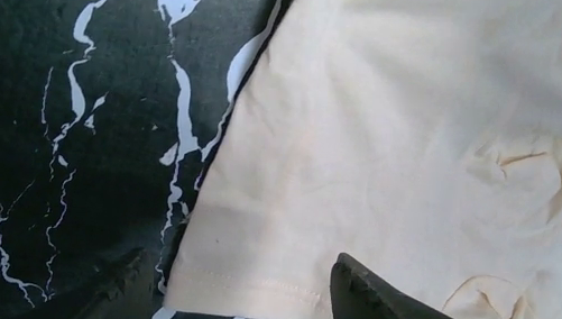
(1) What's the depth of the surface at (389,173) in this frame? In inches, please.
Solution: Around 7.8 in
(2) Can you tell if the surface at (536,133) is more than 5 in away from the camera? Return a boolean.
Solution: True
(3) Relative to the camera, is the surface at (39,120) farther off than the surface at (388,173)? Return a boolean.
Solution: False
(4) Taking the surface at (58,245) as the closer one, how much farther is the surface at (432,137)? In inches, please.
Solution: Around 2.4 in
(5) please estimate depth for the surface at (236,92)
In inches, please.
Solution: Around 6.2 in
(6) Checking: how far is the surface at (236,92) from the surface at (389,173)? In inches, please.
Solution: Around 3.0 in
